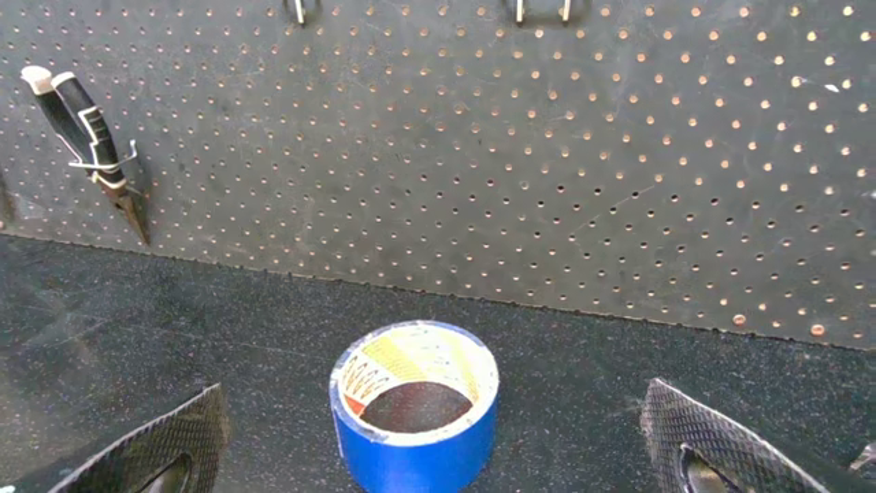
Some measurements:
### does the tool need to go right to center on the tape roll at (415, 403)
nope

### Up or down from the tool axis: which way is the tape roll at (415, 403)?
The gripper should go down.

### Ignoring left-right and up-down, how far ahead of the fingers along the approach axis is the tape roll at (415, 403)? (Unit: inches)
Around 5.3 in to go.

